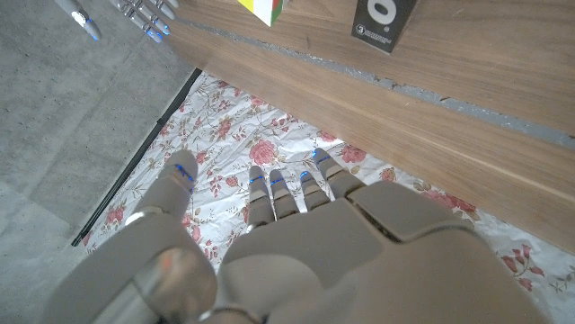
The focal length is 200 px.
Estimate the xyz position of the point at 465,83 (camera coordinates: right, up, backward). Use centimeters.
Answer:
(19.2, 8.0, -21.1)

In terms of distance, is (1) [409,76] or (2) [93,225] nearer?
(1) [409,76]

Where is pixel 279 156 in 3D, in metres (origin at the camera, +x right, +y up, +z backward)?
(-0.010, 0.029, -0.607)

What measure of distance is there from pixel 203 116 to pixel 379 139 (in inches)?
25.12

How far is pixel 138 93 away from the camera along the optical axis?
80.9 centimetres

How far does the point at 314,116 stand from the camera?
0.528m

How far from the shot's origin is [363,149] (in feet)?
1.696

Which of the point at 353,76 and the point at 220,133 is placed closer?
the point at 353,76

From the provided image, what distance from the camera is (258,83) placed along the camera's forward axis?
1.865 feet

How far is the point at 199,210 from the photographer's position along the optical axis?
25.26 inches

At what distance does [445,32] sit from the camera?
0.184 meters

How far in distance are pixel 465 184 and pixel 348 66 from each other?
0.299 meters

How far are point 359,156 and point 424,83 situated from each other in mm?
289

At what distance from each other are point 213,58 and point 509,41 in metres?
0.644

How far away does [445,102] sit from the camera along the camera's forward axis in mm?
245

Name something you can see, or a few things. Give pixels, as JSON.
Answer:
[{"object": "cube", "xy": [262, 10]}]

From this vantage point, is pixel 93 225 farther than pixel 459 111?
Yes

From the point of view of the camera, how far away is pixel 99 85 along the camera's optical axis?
2.325ft
